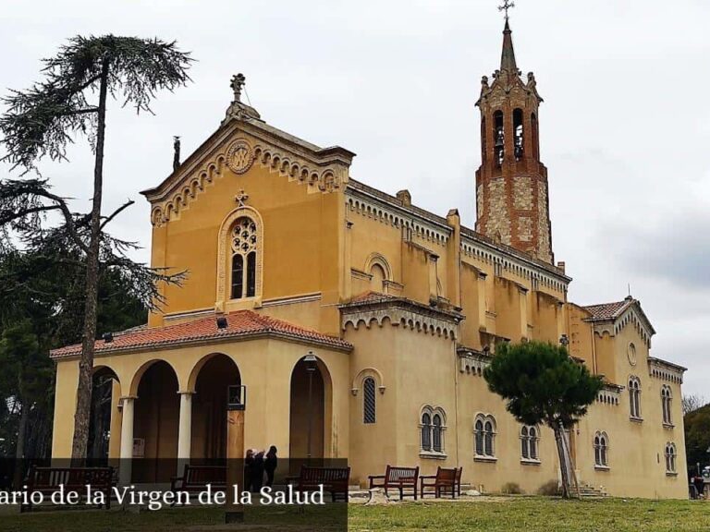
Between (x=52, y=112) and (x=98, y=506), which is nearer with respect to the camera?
(x=98, y=506)

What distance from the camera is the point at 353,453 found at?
31.5 meters

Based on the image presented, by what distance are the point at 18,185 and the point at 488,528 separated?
16368mm

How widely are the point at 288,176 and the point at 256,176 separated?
163 cm

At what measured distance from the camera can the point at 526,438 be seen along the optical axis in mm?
38031

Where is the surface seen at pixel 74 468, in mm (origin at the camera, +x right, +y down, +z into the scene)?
(-6076, 4397, 20385)

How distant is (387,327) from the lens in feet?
104

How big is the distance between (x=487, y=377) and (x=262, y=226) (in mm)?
10387

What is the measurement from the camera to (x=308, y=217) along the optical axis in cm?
3402

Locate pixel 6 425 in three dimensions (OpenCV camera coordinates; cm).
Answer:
(-2591, 1185, 7001)

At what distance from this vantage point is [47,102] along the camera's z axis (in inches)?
1039

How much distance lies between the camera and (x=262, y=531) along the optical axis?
14.2 m

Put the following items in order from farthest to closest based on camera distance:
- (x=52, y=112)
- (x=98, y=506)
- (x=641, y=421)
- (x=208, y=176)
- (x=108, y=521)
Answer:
1. (x=641, y=421)
2. (x=208, y=176)
3. (x=52, y=112)
4. (x=98, y=506)
5. (x=108, y=521)

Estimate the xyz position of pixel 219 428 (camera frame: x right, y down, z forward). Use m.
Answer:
(-5.03, 6.03, 34.85)

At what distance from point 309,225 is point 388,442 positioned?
27.5 ft

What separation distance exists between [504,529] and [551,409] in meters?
14.3

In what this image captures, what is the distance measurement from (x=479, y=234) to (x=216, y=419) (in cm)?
1481

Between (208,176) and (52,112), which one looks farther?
(208,176)

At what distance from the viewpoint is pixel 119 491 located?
25.7m

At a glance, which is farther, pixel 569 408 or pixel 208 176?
pixel 208 176

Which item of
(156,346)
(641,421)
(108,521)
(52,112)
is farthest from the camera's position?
(641,421)

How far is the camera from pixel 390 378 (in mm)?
31293

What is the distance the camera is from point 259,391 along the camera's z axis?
95.5ft
